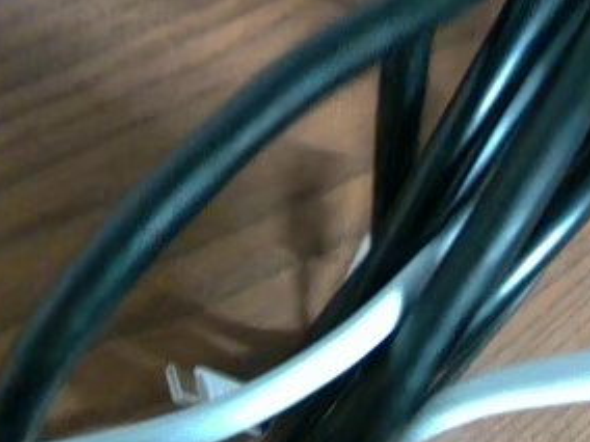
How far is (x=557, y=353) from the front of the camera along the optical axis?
0.622ft

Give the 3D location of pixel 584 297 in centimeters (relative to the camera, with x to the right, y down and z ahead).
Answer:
(8.5, 2.3, 19.5)

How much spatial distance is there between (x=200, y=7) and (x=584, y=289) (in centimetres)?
13.4

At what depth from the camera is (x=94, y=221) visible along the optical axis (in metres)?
0.158

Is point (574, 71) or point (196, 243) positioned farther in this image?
point (196, 243)

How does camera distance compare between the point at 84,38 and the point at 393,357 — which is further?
the point at 84,38

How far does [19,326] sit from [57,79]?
58mm

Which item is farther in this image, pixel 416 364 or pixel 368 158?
pixel 368 158

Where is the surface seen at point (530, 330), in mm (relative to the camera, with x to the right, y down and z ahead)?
(67, 31, 188)

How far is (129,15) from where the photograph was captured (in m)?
0.169

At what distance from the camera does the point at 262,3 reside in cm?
18.0

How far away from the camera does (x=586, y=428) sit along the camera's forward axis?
0.188 meters

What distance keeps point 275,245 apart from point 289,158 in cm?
2.3

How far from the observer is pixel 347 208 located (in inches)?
6.98

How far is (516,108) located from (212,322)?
10.3 centimetres

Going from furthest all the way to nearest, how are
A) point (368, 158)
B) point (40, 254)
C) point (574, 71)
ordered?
1. point (368, 158)
2. point (40, 254)
3. point (574, 71)

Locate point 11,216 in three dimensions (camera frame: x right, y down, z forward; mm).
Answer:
(-63, -1, 152)

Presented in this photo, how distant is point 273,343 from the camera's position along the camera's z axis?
165 millimetres

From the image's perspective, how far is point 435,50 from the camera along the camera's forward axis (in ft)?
0.642

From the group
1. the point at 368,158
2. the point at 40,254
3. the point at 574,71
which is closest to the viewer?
the point at 574,71

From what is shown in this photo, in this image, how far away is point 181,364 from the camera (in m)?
0.158

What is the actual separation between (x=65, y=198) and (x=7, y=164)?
0.014 meters
